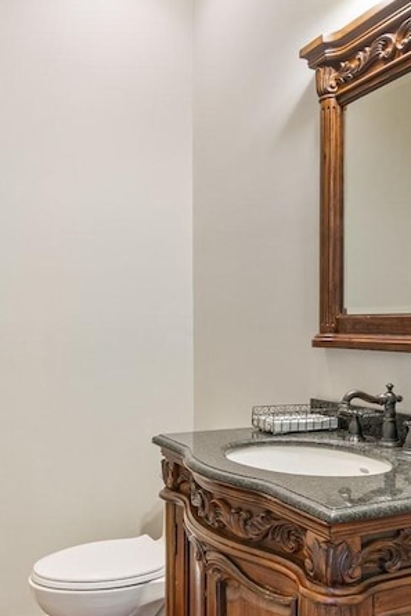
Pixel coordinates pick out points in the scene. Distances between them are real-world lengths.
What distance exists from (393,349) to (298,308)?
0.49 m

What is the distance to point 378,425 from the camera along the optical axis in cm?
163

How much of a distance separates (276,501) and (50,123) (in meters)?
1.91

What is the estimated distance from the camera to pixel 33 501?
7.90 ft

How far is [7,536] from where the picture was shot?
2365 mm

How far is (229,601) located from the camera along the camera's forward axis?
4.21 feet

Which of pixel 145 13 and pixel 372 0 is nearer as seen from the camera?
pixel 372 0

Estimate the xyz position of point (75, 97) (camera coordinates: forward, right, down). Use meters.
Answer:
(2.56, -0.53, -0.85)

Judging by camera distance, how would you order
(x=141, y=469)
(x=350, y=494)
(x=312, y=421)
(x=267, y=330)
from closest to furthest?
(x=350, y=494) → (x=312, y=421) → (x=267, y=330) → (x=141, y=469)

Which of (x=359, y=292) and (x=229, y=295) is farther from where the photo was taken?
(x=229, y=295)

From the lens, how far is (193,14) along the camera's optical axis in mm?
2801

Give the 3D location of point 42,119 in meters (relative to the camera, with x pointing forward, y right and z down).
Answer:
(2.49, -0.65, -0.74)

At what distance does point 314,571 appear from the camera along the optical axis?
1050mm

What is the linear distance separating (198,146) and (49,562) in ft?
5.79

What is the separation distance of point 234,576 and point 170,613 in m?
0.51

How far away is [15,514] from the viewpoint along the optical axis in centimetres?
238

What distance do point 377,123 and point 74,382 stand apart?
1.51m

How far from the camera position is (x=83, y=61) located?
258 cm

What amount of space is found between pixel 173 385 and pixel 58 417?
20.1 inches

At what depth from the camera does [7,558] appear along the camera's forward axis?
2364 mm

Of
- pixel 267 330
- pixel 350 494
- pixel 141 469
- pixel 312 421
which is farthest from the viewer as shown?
pixel 141 469

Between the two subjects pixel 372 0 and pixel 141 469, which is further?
pixel 141 469

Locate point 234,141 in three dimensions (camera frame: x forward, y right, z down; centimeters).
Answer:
(244, 11, -64)
